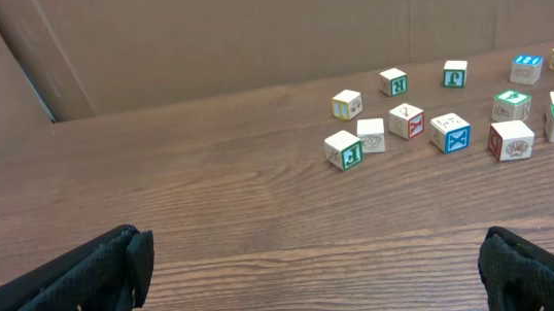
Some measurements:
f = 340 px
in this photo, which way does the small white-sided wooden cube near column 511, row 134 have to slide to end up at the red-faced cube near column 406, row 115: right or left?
left

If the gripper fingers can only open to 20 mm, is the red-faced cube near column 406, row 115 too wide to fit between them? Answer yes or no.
Yes

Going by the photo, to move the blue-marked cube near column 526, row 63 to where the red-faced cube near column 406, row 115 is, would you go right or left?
left

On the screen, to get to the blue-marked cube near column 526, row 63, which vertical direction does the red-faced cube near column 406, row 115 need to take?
up

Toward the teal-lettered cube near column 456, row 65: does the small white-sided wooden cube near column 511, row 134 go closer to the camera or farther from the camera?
farther

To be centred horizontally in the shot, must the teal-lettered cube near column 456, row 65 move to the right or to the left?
left

